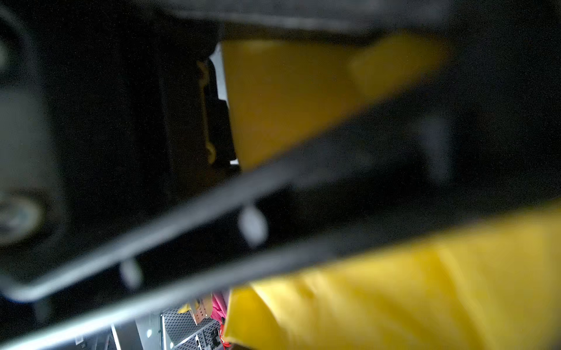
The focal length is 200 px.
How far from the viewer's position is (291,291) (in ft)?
0.29

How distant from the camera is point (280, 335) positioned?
0.236 ft

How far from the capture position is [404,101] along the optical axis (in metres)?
0.03

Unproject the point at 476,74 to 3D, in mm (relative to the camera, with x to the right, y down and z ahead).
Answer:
(28, -12, 27)

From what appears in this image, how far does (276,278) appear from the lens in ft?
0.10

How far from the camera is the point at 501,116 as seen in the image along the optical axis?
0.03 m

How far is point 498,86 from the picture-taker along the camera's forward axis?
0.088 ft

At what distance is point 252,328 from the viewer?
61 mm

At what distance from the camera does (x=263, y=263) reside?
3.0 cm

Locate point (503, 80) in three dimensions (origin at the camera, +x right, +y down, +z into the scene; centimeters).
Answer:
(3.1, -1.1, 2.6)

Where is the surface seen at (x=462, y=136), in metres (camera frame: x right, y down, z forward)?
(0.027, -0.004, 0.028)

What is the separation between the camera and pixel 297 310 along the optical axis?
0.09 metres
